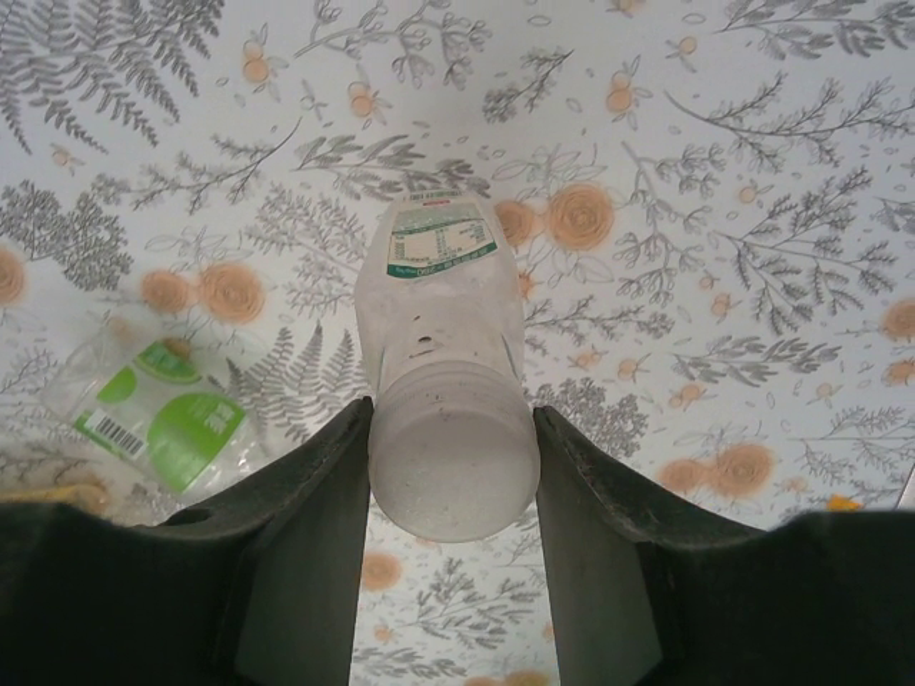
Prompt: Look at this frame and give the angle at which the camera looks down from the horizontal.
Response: 66°

